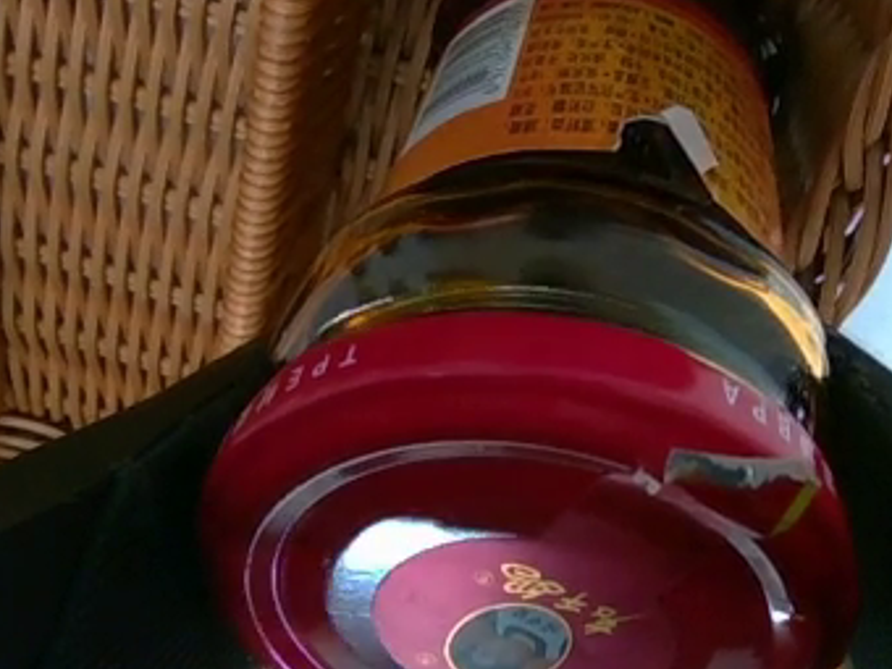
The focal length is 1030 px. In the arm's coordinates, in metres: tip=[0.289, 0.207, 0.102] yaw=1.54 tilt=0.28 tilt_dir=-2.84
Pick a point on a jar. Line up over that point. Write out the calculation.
Jar: pixel (528, 520)
Where the gripper would land: (557, 342)
Error right in the picture ≈ 0.005 m, after correcting for the viewing angle (in raw pixels, the point is left of the landing spot)
Error up in the picture ≈ 0.026 m, after correcting for the viewing angle (in raw pixels, the point is below the landing spot)
Picture right, in the arm's axes = (cos(yaw), sin(yaw)) = (cos(1.54), sin(1.54)) = (0.031, 1.000)
Picture up, in the arm's axes = (-sin(yaw), cos(yaw)) = (-1.000, 0.031)
Move = error right × picture right + error up × picture up = 0.005 × (0.031, 1.000) + 0.026 × (-1.000, 0.031) = (-0.026, 0.006) m
Goal = tip + move = (0.289, 0.207) + (-0.026, 0.006) = (0.263, 0.213) m
Distance to move = √((-0.026)² + 0.006²) = 0.027 m
Lined up before the move (within 0.02 m)? 0.027 ≥ 0.02, so no
